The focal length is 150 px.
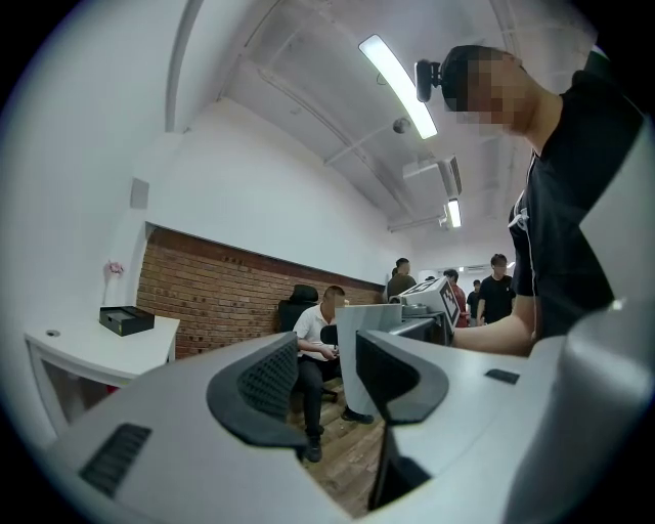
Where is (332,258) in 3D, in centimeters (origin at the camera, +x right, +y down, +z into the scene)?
(6.9, -4.1, 203.2)

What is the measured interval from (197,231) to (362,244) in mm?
2290

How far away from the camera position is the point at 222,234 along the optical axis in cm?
114.5

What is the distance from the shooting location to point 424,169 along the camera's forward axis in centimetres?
168.4

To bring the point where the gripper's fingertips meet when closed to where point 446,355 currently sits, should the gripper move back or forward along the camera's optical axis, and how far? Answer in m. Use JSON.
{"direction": "back", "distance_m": 0.061}

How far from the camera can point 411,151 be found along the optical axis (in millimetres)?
1896

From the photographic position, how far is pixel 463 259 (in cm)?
326.2

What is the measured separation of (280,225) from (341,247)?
95.6 centimetres

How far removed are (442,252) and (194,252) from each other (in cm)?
502.6

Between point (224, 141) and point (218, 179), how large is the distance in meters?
0.453

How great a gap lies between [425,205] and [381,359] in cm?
301.1

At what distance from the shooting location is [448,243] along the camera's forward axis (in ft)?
11.741

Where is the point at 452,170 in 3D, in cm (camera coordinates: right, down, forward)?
(170.0, -123.3, 155.9)

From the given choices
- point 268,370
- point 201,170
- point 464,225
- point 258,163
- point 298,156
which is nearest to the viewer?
point 268,370

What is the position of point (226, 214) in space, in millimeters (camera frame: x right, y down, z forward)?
(-867, -409, 1171)

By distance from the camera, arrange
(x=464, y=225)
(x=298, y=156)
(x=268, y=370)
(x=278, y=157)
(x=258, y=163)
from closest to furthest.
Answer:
(x=268, y=370)
(x=258, y=163)
(x=278, y=157)
(x=298, y=156)
(x=464, y=225)

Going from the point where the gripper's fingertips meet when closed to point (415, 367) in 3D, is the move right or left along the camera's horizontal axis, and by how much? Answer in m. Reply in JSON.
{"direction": "right", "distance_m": 0.026}

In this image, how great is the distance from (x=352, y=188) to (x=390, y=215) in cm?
133.2

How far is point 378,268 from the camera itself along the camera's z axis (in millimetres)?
2905

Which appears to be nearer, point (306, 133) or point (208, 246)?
point (208, 246)

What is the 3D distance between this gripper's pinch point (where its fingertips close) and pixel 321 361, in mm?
1343

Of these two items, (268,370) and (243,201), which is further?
(243,201)

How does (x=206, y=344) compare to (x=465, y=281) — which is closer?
(x=206, y=344)

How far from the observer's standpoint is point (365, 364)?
8.2cm

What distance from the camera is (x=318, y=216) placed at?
1.937m

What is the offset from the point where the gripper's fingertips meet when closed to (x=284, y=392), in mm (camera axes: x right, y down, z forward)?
(-33, 22, -38)

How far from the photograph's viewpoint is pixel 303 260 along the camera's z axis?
5.612 feet
